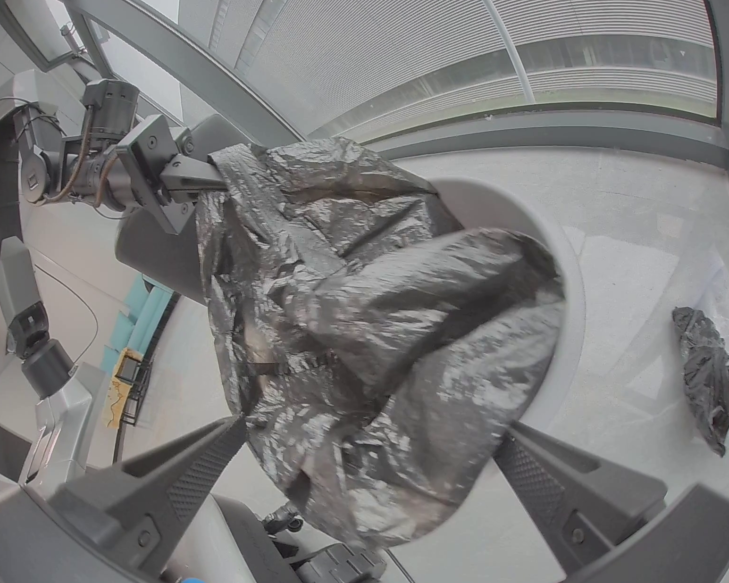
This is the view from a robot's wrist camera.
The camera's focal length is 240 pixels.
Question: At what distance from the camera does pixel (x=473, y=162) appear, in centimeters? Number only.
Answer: 49.4

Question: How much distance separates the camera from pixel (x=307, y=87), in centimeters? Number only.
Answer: 69.9

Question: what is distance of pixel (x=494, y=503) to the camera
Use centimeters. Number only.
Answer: 20.3

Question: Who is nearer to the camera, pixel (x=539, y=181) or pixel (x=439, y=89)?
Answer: pixel (x=539, y=181)

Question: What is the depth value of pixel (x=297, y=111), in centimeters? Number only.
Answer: 84.8

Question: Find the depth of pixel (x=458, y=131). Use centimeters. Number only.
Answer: 51.5

